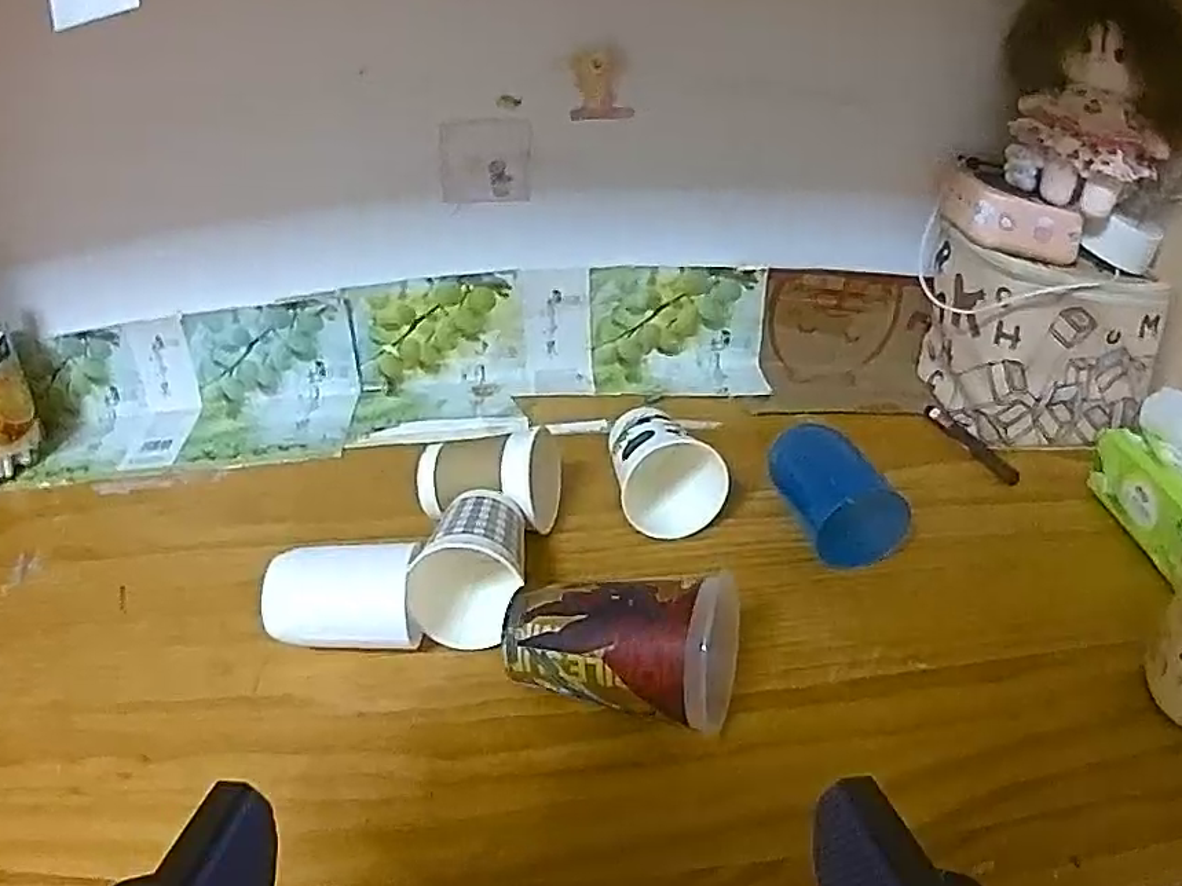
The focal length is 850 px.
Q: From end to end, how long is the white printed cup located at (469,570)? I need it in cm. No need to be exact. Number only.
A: 10
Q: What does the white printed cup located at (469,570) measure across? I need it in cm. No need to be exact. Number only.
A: 6
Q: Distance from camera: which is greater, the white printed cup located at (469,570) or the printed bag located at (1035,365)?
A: printed bag
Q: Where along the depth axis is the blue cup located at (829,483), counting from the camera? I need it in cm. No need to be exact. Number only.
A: 52
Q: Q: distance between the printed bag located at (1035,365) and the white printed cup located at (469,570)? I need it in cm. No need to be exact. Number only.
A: 48
